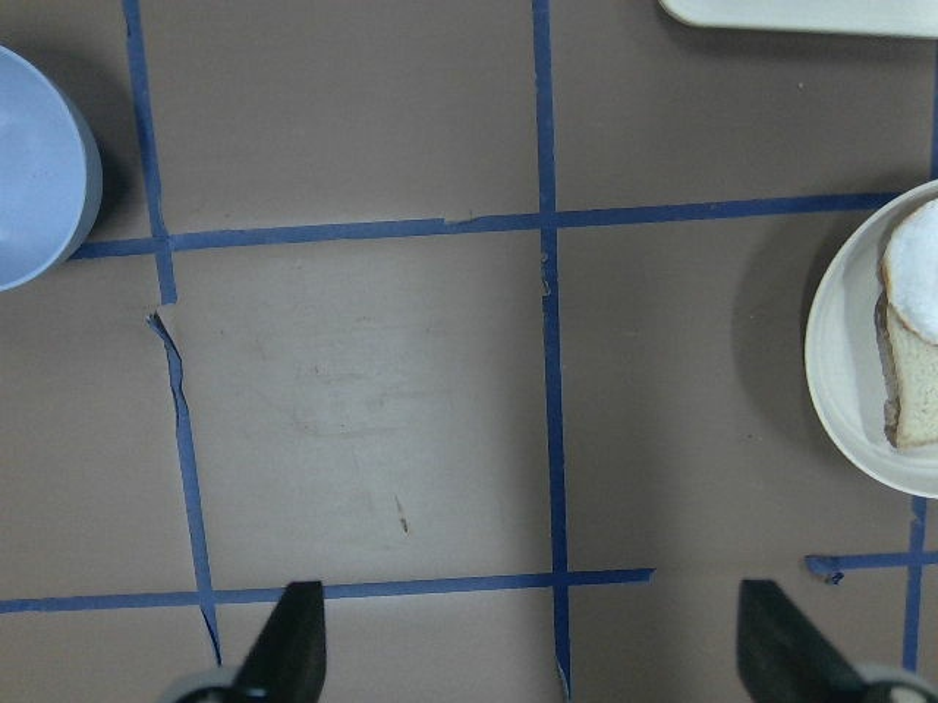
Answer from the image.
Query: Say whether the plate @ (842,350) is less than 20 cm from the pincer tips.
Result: nope
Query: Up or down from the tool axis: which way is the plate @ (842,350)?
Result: up
